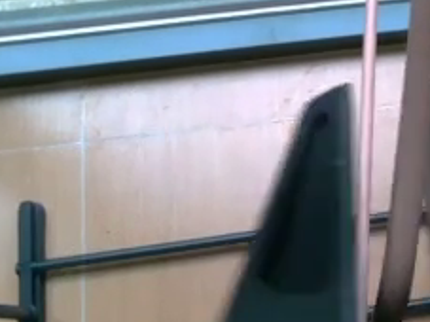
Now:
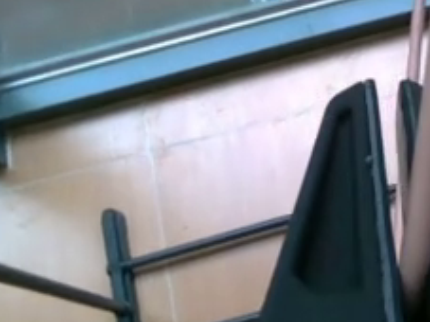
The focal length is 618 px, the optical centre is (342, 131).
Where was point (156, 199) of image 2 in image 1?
[82, 196]
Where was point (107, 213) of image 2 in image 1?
[25, 205]
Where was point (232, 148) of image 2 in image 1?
[172, 152]
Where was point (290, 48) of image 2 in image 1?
[251, 52]
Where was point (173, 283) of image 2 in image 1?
[87, 292]
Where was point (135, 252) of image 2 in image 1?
[50, 253]
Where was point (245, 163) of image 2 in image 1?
[184, 171]
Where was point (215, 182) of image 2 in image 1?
[148, 187]
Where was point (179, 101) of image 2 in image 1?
[123, 91]
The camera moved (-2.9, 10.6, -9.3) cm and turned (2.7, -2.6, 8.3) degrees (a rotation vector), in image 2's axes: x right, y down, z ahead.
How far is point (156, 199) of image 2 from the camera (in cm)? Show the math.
Match in image 1: (82, 196)
Lens distortion: small
Corrected for the turn = (82, 196) rotated by (-2.7, 2.6, -8.3) degrees = (127, 259)
Disparity in y = 259 - 199 = 60 px
Pixels from centre = 259 - 131 = 128 px
Depth = (focal length × move down - pixels from centre × move ahead) / disparity = (618 × 10.6 - 128 × (-9.3)) / 60 = (6550.8 - (-1190.4)) / 60 = 7741.2 / 60 = 129.0 cm
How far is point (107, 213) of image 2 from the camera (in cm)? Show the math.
Match in image 1: (25, 205)
Lens distortion: small
Corrected for the turn = (25, 205) rotated by (-2.7, 2.6, -8.3) degrees = (73, 275)
Disparity in y = 275 - 213 = 62 px
Pixels from centre = 275 - 131 = 144 px
Depth = (focal length × move down - pixels from centre × move ahead) / disparity = (618 × 10.6 - 144 × (-9.3)) / 62 = (6550.8 - (-1339.2)) / 62 = 7890 / 62 = 127.3 cm
